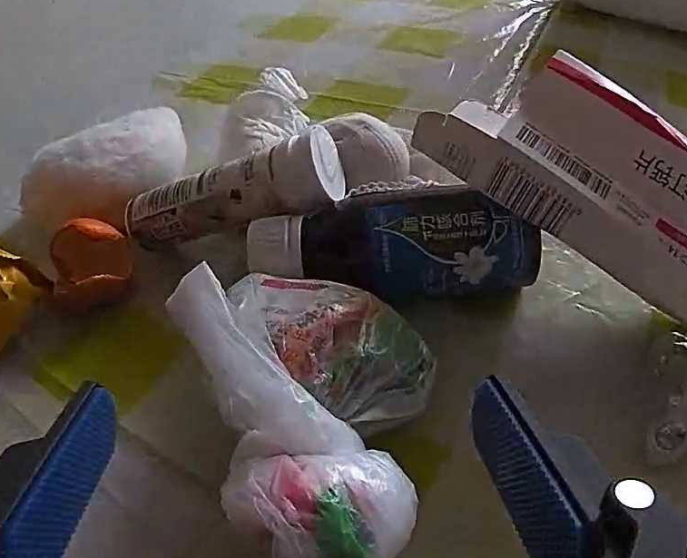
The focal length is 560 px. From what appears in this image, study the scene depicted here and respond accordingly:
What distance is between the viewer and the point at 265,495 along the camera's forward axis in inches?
4.68

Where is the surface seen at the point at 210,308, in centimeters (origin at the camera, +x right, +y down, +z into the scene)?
(-3.3, 0.8, 13.8)

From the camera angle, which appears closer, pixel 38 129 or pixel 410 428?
pixel 410 428

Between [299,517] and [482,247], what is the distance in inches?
4.68

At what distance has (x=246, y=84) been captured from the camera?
386 millimetres

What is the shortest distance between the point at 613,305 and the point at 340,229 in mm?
117

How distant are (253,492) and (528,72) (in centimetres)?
33.9

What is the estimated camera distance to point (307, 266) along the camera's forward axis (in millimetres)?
207

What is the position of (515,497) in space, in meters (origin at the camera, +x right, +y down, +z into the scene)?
(0.032, 0.041, 0.095)

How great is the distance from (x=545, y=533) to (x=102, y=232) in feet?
0.70

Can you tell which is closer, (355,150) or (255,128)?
(355,150)

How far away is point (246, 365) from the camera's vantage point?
13.6cm

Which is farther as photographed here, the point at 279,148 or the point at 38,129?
the point at 38,129

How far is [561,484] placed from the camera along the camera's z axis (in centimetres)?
8.1

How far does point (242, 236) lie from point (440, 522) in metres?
0.16

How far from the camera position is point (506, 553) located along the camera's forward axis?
15.0cm

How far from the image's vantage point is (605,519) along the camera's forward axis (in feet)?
0.24

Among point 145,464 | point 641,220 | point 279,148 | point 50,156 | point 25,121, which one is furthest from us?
point 25,121

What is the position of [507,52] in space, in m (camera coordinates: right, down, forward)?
(0.127, -0.167, 0.383)

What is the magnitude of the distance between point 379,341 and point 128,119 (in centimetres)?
19.6

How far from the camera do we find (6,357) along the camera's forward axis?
22.5cm

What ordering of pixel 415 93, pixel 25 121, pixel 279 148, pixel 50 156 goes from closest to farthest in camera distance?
pixel 279 148, pixel 50 156, pixel 415 93, pixel 25 121

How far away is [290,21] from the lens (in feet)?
1.55
